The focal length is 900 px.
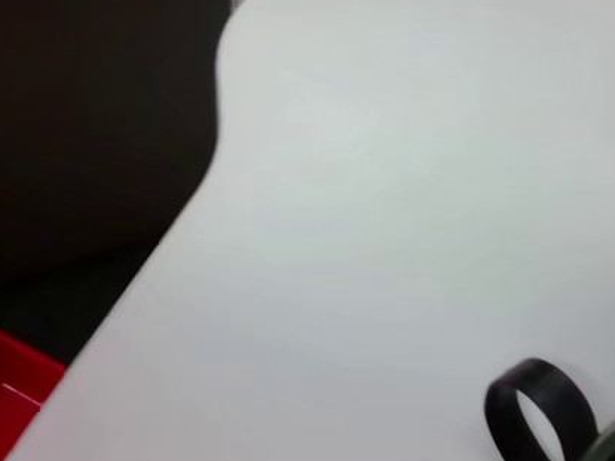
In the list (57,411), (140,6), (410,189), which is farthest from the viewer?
(140,6)

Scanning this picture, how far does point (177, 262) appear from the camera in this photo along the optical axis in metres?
0.241

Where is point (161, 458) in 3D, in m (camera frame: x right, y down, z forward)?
(-0.034, 0.053, 0.214)

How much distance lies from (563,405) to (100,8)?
55.7 centimetres

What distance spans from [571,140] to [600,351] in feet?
0.228

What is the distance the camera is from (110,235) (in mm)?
934

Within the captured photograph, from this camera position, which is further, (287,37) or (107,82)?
(107,82)

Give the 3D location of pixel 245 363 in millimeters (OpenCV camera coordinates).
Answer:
(-15, 33, 228)

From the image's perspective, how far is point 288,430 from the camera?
220mm

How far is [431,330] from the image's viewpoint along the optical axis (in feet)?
0.775

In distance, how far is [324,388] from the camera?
226mm

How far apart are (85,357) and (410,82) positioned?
0.127 metres

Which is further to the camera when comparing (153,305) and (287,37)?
(287,37)

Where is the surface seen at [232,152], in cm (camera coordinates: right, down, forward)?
(-2.2, -2.3, 26.0)

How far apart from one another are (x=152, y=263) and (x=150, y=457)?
5.1 cm

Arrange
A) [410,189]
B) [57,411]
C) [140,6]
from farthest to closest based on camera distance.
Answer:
[140,6] → [410,189] → [57,411]

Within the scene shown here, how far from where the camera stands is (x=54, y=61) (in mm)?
699

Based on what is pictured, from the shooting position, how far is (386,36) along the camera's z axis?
0.288m

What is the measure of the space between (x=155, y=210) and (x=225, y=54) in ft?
2.194

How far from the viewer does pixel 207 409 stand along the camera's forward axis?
0.725ft

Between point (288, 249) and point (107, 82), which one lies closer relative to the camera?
point (288, 249)

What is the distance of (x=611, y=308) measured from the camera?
243 mm

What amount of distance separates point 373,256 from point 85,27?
0.502 meters
